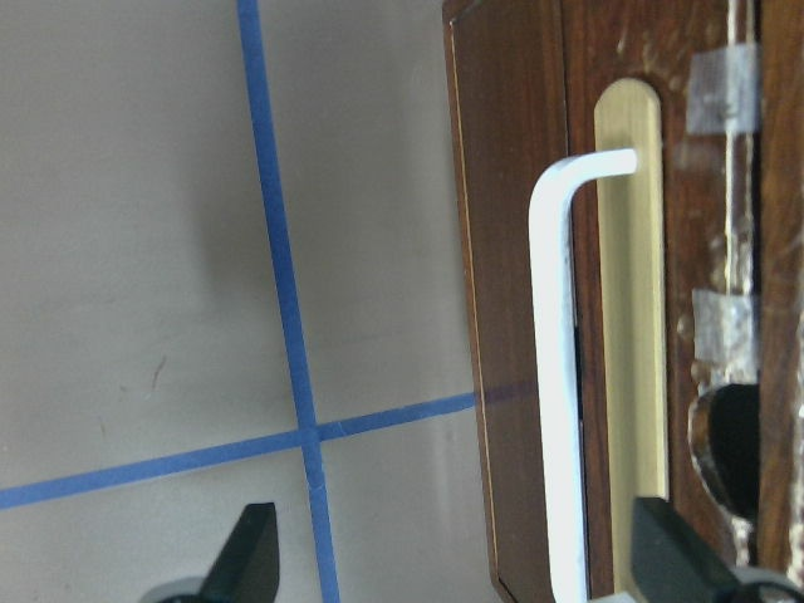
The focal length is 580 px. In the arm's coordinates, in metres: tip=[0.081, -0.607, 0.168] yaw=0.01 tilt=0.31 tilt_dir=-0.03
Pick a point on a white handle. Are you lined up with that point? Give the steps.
White handle: at (550, 200)
Spot straight below the gripper: (336, 372)
Offset right in the picture ≈ 0.039 m
Offset up in the picture ≈ 0.086 m
Picture right, in the arm's axes = (cos(yaw), sin(yaw)) = (cos(0.01), sin(0.01)) = (1.000, 0.010)
Picture up, in the arm's axes = (-sin(yaw), cos(yaw)) = (-0.010, 1.000)
Move = offset right * picture right + offset up * picture up = 0.039 * (1.000, 0.010) + 0.086 * (-0.010, 1.000) = (0.038, 0.086) m
Goal = tip + move = (0.081, -0.607) + (0.038, 0.086) = (0.119, -0.521) m
Distance to move = sqrt(0.038^2 + 0.086^2) = 0.094 m
Lined up (within 0.02 m)? 0.094 >= 0.02, so no
